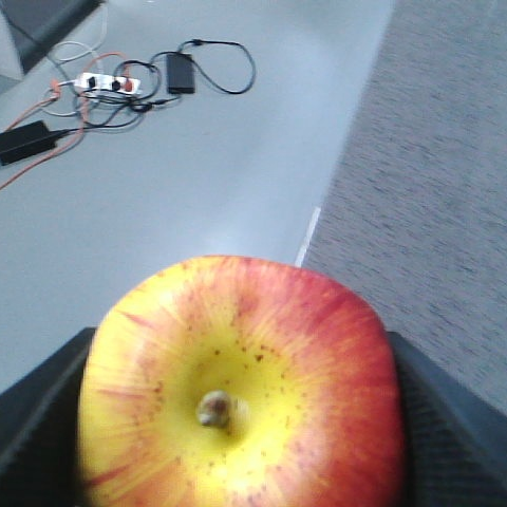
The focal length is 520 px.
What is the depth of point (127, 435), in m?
0.088
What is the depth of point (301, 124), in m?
1.840
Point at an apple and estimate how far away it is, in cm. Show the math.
Pixel: (240, 386)
Edges: (82, 381), (396, 381)
Size in the image = 396 - 82 = 314 px
True size ≈ 5.7 cm
Distance from the camera = focal length · true size / size in the image = 520 · 5.7 / 314 = 9.4 cm
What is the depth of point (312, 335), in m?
0.099
